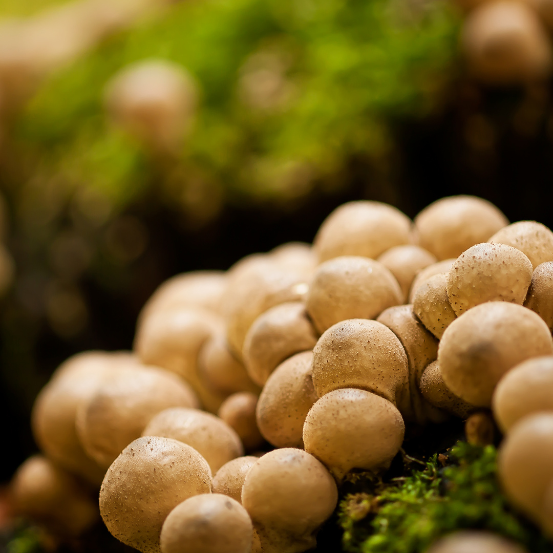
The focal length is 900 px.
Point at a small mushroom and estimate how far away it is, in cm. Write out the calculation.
Pixel: (197, 434)
Endpoints: (154, 416), (242, 451)
Apparent size = √((242 - 154)² + (451 - 416)²) = 95 px
True size ≈ 1.9 cm
Distance from the camera = focal length × true size / apparent size = 900 × 1.9 / 95 = 18.0 cm
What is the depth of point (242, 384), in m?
0.199
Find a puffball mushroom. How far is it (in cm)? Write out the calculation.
Pixel: (127, 408)
Endpoints: (81, 442), (175, 375)
Apparent size = √((175 - 81)² + (442 - 375)²) = 115 px
True size ≈ 2.4 cm
Distance from the camera = focal length × true size / apparent size = 900 × 2.4 / 115 = 18.8 cm
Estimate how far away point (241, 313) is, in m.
0.194
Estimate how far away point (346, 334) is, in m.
0.164
